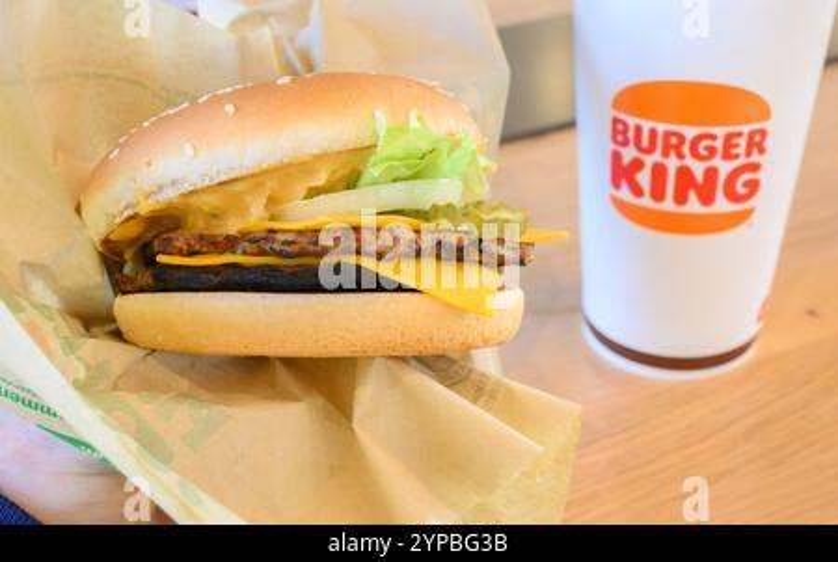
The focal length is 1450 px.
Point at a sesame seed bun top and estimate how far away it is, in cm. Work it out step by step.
Position in the image: (256, 136)
Edges: (88, 185), (438, 88)
Size in the image = √((438 - 88)² + (185 - 88)²) = 363 px
Real size ≈ 9.1 cm
Depth = focal length · real size / size in the image = 1450 · 9.1 / 363 = 36.3 cm
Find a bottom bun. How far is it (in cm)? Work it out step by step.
Position in the image: (311, 322)
Edges: (118, 322), (520, 322)
Size in the image = 520 - 118 = 402 px
Real size ≈ 9.9 cm
Depth = focal length · real size / size in the image = 1450 · 9.9 / 402 = 35.7 cm
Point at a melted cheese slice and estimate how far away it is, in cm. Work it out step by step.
Position in the image: (406, 272)
Edges: (157, 257), (500, 287)
Size in the image = √((500 - 157)² + (287 - 257)²) = 344 px
Real size ≈ 8.4 cm
Depth = focal length · real size / size in the image = 1450 · 8.4 / 344 = 35.4 cm
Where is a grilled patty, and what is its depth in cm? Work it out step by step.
Position in the image: (295, 252)
Edges: (112, 270), (529, 248)
Size in the image = √((529 - 112)² + (270 - 248)²) = 418 px
Real size ≈ 10.3 cm
Depth = focal length · real size / size in the image = 1450 · 10.3 / 418 = 35.7 cm
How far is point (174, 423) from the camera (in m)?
0.34
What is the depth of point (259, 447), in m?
0.34
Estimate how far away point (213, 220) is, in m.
0.37
